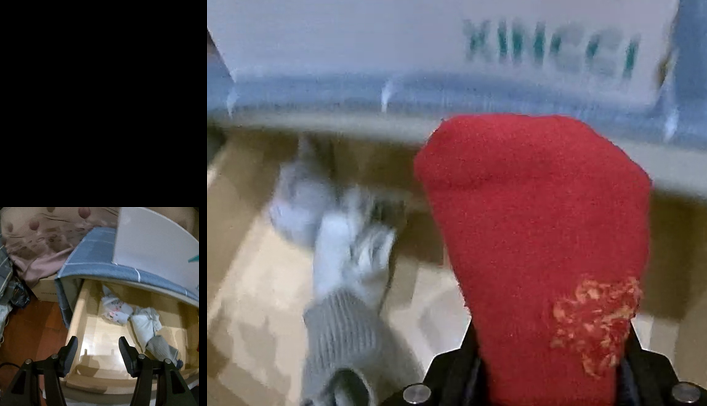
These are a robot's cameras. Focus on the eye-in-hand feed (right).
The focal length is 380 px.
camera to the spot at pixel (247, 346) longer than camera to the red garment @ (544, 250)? yes
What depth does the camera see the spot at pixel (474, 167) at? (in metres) 0.092 metres
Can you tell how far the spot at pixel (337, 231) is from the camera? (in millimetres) 265 millimetres
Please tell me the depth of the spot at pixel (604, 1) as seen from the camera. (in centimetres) 12.5 centimetres
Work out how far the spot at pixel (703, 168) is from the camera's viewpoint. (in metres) 0.129 metres
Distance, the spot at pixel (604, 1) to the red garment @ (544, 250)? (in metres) 0.105 metres
